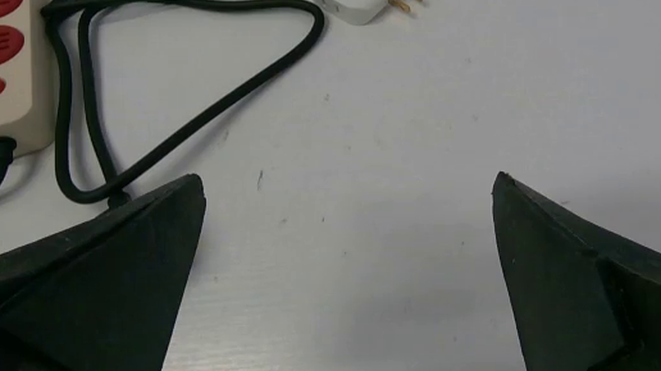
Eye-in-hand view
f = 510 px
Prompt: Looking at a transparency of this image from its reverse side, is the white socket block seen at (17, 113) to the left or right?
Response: right

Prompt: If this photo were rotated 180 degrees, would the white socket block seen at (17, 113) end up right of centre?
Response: yes

